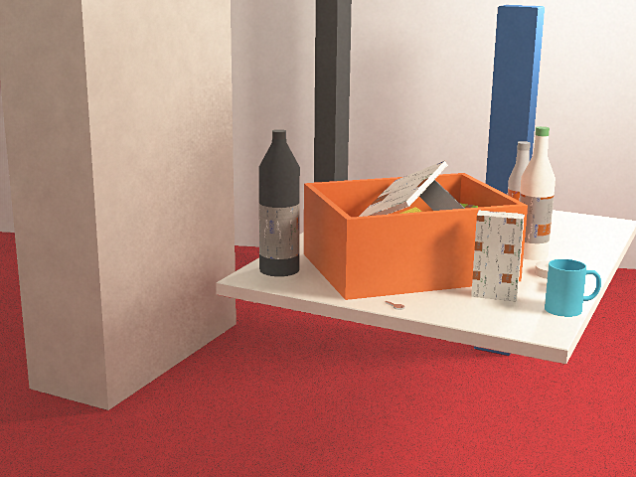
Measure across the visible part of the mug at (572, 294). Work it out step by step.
True size ≈ 11.4 cm
Edge pixels: (570, 316), (576, 260)
Size in pixels = sqrt((576 - 570)^2 + (316 - 260)^2) = 56 px
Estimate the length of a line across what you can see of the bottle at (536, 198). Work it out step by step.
True size ≈ 30.6 cm
Edge pixels: (531, 260), (542, 126)
Size in pixels = sqrt((542 - 531)^2 + (260 - 126)^2) = 134 px
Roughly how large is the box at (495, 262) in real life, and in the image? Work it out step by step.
True size ≈ 18.0 cm
Edge pixels: (493, 298), (500, 212)
Size in pixels = sqrt((500 - 493)^2 + (298 - 212)^2) = 86 px
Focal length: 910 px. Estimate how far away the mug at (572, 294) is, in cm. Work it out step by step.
Distance = focal length * true size / size in pixels = 910 * 11.4 / 56 = 185.2 cm
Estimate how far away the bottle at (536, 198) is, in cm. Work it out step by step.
Distance = focal length * true size / size in pixels = 910 * 30.6 / 134 = 207.8 cm
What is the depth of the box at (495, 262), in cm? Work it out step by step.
Distance = focal length * true size / size in pixels = 910 * 18.0 / 86 = 190.5 cm
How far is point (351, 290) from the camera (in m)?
1.845
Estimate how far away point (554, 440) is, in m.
2.822
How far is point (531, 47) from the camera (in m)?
3.061
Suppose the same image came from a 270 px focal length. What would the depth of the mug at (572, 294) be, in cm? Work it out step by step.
Distance = focal length * true size / size in pixels = 270 * 11.4 / 56 = 55.0 cm
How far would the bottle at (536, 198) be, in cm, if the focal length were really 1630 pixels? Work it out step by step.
Distance = focal length * true size / size in pixels = 1630 * 30.6 / 134 = 372.2 cm
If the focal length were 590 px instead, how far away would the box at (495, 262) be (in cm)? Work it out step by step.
Distance = focal length * true size / size in pixels = 590 * 18.0 / 86 = 123.5 cm
